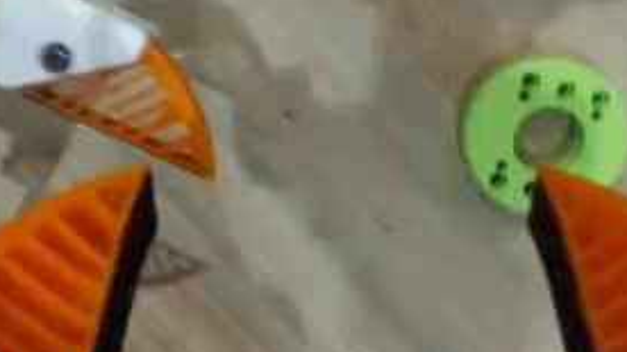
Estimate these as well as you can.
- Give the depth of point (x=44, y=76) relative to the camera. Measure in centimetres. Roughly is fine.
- Depth: 29 cm.
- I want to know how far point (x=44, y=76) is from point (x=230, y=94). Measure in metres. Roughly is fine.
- I'd say 0.18 m.
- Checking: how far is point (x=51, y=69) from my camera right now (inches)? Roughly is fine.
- Close to 11 in.
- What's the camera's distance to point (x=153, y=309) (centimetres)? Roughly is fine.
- Around 50 cm.
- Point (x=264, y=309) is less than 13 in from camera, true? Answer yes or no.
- No.
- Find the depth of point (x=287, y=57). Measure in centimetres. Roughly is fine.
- 46 cm, roughly.
